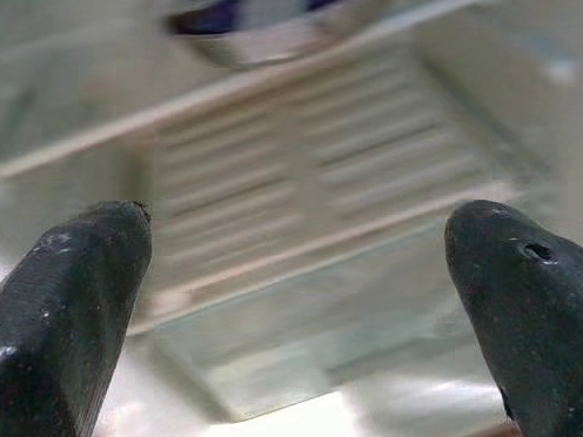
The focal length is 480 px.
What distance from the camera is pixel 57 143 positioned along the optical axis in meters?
0.29

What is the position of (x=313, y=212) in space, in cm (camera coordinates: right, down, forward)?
(1.8, -0.6, 40.7)

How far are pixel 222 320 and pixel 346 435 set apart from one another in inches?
8.42

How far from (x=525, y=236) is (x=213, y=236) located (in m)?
0.36

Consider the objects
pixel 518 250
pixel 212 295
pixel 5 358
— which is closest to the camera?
pixel 5 358

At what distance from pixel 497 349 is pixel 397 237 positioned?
31.5 cm

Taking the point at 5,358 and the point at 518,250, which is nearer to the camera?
the point at 5,358

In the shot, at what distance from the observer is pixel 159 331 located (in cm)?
41.6

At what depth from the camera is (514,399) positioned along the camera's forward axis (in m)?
0.08

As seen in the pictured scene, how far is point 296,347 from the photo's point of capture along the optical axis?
49.8cm

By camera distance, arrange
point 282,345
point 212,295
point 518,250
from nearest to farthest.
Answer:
point 518,250
point 212,295
point 282,345

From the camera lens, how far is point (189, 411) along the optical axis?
523 millimetres

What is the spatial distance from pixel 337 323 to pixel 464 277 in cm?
40.2

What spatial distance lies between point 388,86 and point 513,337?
45.1cm

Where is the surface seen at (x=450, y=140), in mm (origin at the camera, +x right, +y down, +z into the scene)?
(139, -69, 419)

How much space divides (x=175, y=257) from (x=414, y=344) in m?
0.30

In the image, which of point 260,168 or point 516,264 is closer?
point 516,264

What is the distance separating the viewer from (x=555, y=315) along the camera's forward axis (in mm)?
68

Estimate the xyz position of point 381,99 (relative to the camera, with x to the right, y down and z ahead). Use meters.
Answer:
(0.091, -0.122, 0.484)

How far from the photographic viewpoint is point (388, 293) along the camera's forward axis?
469 millimetres

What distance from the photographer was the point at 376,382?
55.5 cm

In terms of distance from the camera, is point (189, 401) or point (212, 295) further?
point (189, 401)

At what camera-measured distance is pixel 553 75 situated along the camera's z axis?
0.33 m
